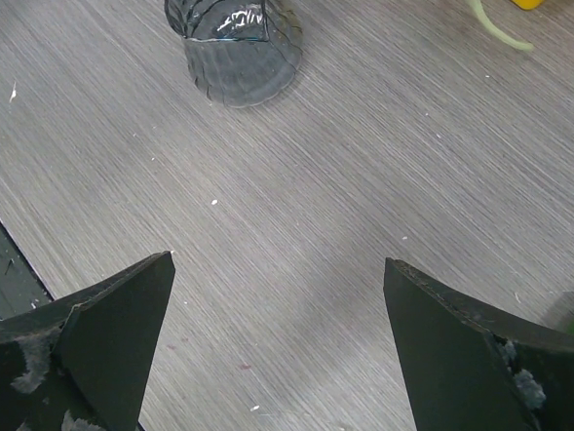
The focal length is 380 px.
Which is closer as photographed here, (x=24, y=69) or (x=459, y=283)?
(x=459, y=283)

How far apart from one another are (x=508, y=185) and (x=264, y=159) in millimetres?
206

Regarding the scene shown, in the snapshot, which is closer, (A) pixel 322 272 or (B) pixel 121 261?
(A) pixel 322 272

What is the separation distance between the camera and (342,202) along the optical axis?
1.093 feet

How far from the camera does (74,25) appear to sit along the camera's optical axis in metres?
0.418

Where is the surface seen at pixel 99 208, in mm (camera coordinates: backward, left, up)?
(-382, 189, 7)

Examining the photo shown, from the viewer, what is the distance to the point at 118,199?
0.379 m

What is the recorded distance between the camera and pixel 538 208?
30.1 centimetres

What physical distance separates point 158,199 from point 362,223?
7.69 inches

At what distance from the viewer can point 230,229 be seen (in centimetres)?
35.1

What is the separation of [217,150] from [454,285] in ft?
0.786

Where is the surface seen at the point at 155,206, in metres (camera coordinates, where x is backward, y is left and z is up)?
(-0.370, 0.128, 0.009)

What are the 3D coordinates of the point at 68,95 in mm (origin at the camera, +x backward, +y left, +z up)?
(-408, 236, 130)

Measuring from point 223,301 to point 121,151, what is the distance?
18.6 cm

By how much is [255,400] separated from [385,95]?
28.9cm

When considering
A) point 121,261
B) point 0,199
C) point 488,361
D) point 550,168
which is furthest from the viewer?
point 0,199

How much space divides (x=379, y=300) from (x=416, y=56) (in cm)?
21.5

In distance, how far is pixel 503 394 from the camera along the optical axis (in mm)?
70

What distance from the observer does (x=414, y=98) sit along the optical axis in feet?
1.089

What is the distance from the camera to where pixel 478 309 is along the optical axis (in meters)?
0.093

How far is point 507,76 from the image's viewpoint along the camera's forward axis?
318 millimetres

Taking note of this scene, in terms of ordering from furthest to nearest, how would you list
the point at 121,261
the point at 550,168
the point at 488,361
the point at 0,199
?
the point at 0,199, the point at 121,261, the point at 550,168, the point at 488,361

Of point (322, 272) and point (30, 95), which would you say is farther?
point (30, 95)
